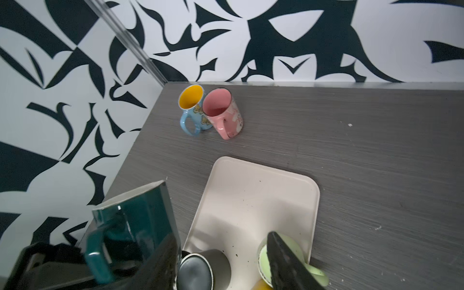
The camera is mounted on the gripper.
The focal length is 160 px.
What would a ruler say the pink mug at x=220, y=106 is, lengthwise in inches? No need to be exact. Around 5 inches.
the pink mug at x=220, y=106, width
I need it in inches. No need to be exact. Around 3 inches.
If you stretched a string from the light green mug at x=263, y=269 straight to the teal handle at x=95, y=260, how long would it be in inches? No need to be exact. Around 9 inches.
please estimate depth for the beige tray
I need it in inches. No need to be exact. Around 16 inches.
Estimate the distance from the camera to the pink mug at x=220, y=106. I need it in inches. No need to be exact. Around 18 inches.
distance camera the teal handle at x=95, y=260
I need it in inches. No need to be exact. Around 5 inches.
